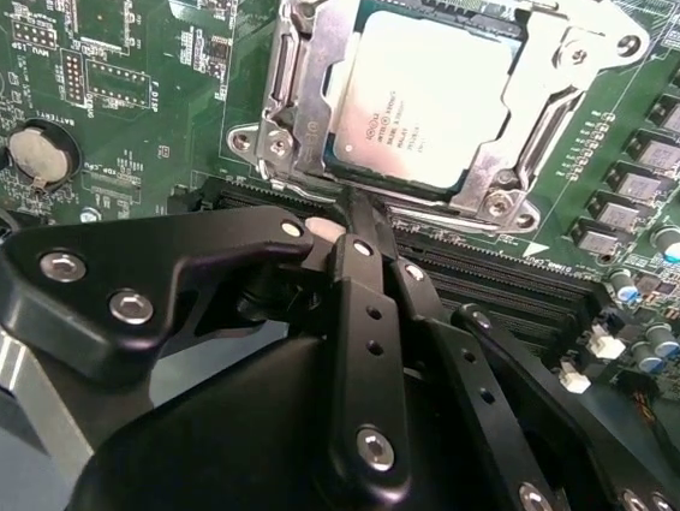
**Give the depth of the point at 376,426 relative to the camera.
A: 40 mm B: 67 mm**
B

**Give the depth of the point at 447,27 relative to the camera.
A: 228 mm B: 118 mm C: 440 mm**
B

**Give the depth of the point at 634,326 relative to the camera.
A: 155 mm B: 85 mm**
A

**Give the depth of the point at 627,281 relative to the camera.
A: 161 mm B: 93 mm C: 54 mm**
A

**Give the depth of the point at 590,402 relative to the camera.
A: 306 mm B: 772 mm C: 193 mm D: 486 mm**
C

